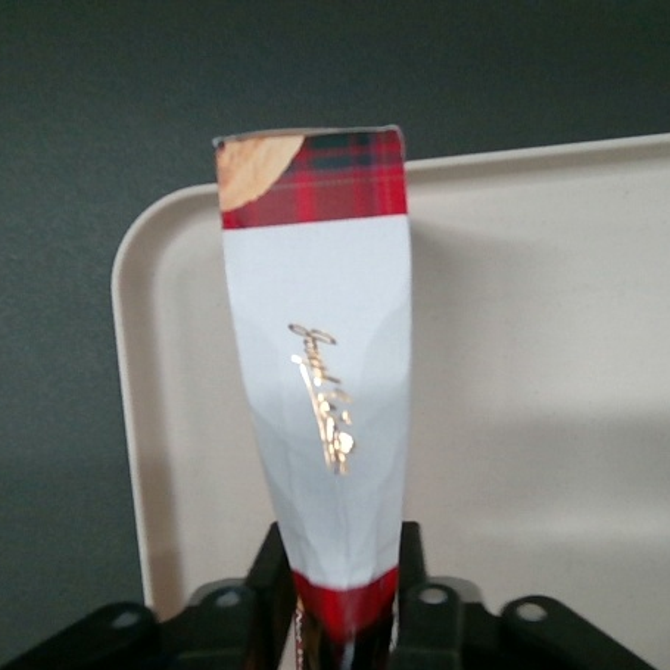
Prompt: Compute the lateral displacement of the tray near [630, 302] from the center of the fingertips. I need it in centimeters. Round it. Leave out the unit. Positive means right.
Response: 10

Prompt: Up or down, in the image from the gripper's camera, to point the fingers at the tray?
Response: up

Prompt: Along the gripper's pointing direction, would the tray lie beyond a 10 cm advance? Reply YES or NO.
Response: NO

